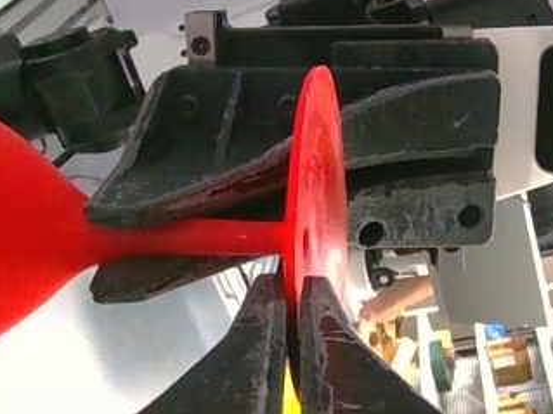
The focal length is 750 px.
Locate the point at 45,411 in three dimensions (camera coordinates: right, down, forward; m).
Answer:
(-0.184, 0.163, 0.605)

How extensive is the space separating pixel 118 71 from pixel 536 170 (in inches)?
13.78

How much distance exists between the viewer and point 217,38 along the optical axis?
0.231 metres

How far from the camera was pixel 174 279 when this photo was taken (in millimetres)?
169

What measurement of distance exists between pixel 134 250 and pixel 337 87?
0.277ft

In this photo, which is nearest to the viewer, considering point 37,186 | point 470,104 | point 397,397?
point 397,397

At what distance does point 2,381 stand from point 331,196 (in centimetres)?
47.3

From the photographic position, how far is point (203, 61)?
0.763 ft

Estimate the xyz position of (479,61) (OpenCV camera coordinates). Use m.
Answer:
(0.060, -0.043, 0.217)

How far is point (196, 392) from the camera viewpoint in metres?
0.087

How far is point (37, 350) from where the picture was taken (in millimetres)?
613

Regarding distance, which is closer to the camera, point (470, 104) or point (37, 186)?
point (37, 186)

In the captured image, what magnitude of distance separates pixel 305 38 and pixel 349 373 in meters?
0.160

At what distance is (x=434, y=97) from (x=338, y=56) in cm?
3.4

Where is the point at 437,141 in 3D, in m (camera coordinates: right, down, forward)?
(0.046, -0.019, 0.211)

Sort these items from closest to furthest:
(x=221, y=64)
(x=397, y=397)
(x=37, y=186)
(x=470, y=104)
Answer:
1. (x=397, y=397)
2. (x=37, y=186)
3. (x=470, y=104)
4. (x=221, y=64)

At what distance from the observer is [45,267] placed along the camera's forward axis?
0.542 ft

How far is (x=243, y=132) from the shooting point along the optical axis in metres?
0.213

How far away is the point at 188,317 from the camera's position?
899 millimetres

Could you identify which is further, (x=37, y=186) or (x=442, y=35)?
(x=442, y=35)

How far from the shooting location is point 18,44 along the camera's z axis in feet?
2.189

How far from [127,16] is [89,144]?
37.2cm
